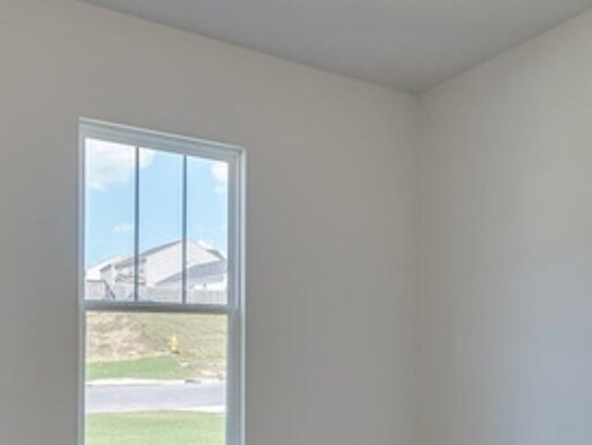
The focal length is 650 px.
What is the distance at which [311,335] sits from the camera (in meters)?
3.65

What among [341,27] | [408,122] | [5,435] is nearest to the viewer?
[5,435]

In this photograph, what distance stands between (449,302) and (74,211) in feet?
7.03

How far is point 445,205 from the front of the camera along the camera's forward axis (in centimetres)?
396

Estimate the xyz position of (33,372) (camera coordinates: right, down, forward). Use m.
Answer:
(-1.14, 0.66, 2.84)

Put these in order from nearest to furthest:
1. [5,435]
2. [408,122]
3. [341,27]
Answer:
[5,435] → [341,27] → [408,122]

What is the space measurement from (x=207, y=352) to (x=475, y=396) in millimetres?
1526

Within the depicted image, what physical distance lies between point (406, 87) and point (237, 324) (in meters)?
1.84

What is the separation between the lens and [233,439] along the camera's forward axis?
3.38 meters

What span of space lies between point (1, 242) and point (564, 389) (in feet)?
8.77

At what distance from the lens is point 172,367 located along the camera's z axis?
3.27m

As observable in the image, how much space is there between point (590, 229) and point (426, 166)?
1.29 metres

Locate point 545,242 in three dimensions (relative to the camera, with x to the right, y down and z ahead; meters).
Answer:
(1.27, 0.11, 3.28)

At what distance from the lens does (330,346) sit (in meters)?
3.71

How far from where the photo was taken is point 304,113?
12.5 ft

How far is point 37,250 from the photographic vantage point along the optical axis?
293 centimetres

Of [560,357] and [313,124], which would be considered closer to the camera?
[560,357]

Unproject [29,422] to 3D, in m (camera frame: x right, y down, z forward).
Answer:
(-1.16, 0.87, 2.81)

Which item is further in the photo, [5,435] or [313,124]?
[313,124]

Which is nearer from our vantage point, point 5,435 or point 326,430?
point 5,435

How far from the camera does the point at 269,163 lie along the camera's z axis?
143 inches

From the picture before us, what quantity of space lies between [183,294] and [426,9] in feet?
5.96

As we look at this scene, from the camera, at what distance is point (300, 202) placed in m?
3.72
